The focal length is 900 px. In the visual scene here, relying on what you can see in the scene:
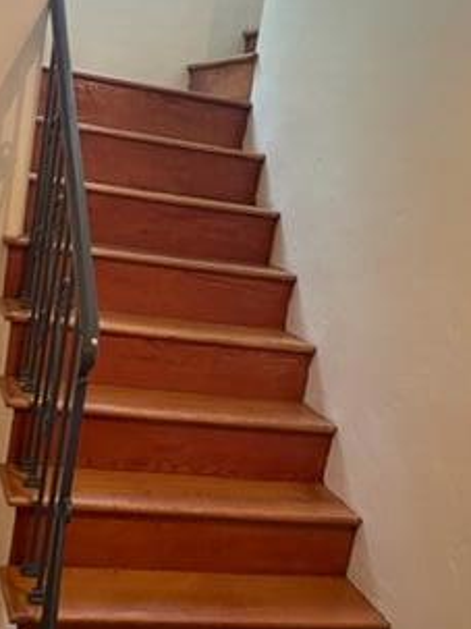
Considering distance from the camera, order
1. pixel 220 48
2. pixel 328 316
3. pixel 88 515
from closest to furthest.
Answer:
pixel 88 515 < pixel 328 316 < pixel 220 48

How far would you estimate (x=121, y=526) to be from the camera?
2.26 m

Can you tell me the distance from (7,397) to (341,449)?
0.96 m

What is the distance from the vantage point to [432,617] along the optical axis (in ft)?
6.93

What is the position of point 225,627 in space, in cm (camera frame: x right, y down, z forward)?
(-2, 76, 214)

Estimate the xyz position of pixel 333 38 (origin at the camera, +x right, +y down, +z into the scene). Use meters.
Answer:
(0.31, -0.89, 3.04)

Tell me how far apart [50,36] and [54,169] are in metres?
0.58

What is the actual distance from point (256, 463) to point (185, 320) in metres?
0.57

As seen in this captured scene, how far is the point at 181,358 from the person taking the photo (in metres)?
2.70

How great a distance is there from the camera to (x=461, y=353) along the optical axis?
212cm

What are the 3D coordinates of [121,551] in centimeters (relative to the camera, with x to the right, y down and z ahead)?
(-30, 61, 227)

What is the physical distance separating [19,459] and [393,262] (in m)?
1.14

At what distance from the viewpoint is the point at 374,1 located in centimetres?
280

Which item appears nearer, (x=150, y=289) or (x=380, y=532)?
(x=380, y=532)

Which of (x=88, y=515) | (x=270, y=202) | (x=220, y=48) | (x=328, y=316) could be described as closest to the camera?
(x=88, y=515)

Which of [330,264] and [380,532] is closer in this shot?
[380,532]

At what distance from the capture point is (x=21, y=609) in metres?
1.96

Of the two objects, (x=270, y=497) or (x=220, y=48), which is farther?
(x=220, y=48)

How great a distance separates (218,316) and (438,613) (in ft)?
4.12

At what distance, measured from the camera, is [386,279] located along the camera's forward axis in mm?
2494

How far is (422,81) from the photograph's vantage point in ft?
8.10

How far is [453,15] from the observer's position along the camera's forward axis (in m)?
2.36

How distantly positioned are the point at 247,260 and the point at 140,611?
1.48 m
